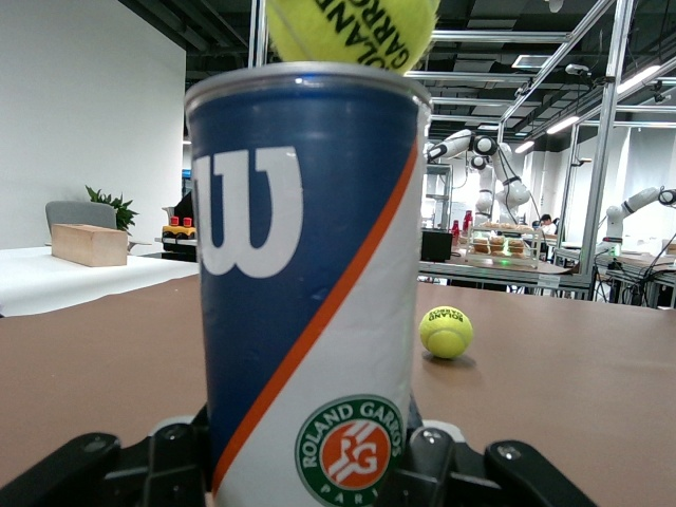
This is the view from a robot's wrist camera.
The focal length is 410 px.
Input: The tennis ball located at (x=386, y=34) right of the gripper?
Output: Yep.
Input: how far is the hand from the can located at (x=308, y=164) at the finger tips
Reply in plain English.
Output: Straight-line range from the fingertips to the can located at (x=308, y=164): 113 mm.
